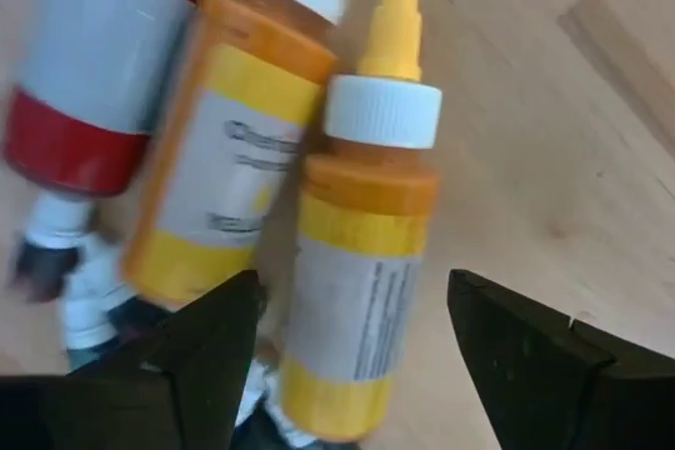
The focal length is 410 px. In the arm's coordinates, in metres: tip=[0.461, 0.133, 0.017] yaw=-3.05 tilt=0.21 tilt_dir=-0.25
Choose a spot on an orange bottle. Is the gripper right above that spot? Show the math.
Orange bottle: at (363, 281)
Going straight down, the gripper lands at: (362, 290)
Error right in the picture ≈ 0.001 m
Error up in the picture ≈ 0.007 m
Picture right, in the arm's axes = (cos(yaw), sin(yaw)) = (cos(-3.05), sin(-3.05)) = (-0.996, -0.091)
Picture up, in the arm's axes = (-sin(yaw), cos(yaw)) = (0.091, -0.996)
Move = error right * picture right + error up * picture up = 0.001 * (-0.996, -0.091) + 0.007 * (0.091, -0.996) = (0.000, -0.007) m
Target = tip + move = (0.461, 0.133) + (0.000, -0.007) = (0.461, 0.126) m
Distance to move = sqrt(0.000^2 + (-0.007)^2) = 0.007 m
Lined up (within 0.02 m)? 0.007 < 0.02, so yes
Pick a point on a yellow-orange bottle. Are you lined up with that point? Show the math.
Yellow-orange bottle: at (226, 163)
Going straight down, the gripper lands at: (362, 290)
Error right in the picture ≈ -0.031 m
Error up in the picture ≈ 0.036 m
Picture right, in the arm's axes = (cos(yaw), sin(yaw)) = (cos(-3.05), sin(-3.05)) = (-0.996, -0.091)
Picture up, in the arm's axes = (-sin(yaw), cos(yaw)) = (0.091, -0.996)
Move = error right * picture right + error up * picture up = -0.031 * (-0.996, -0.091) + 0.036 * (0.091, -0.996) = (0.034, -0.033) m
Target = tip + move = (0.461, 0.133) + (0.034, -0.033) = (0.495, 0.100) m
Distance to move = sqrt(0.034^2 + (-0.033)^2) = 0.047 m
Lined up (within 0.02 m)? 0.047 >= 0.02, so no
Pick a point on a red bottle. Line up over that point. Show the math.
Red bottle: at (90, 106)
Going straight down, the gripper lands at: (362, 290)
Error right in the picture ≈ -0.066 m
Error up in the picture ≈ 0.048 m
Picture right, in the arm's axes = (cos(yaw), sin(yaw)) = (cos(-3.05), sin(-3.05)) = (-0.996, -0.091)
Picture up, in the arm's axes = (-sin(yaw), cos(yaw)) = (0.091, -0.996)
Move = error right * picture right + error up * picture up = -0.066 * (-0.996, -0.091) + 0.048 * (0.091, -0.996) = (0.070, -0.042) m
Target = tip + move = (0.461, 0.133) + (0.070, -0.042) = (0.531, 0.091) m
Distance to move = sqrt(0.070^2 + (-0.042)^2) = 0.082 m
Already lined up (within 0.02 m)? 0.082 >= 0.02, so no
